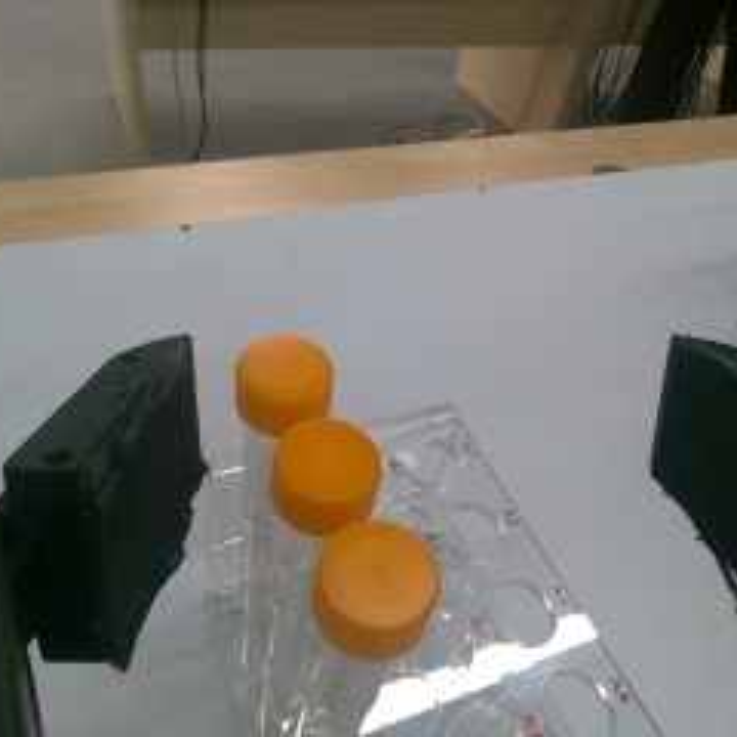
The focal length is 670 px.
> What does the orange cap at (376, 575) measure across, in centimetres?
I'd say 2 cm.
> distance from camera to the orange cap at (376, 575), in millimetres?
That's 109 mm.
